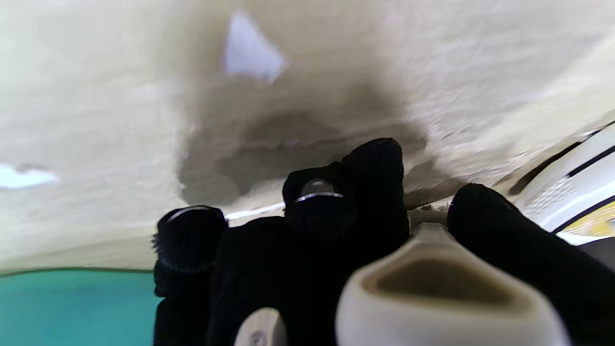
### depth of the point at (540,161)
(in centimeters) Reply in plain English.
Around 16 cm.

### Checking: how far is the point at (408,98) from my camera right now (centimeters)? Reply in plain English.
Looks like 8 cm.

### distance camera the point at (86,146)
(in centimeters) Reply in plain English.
6 cm or so.

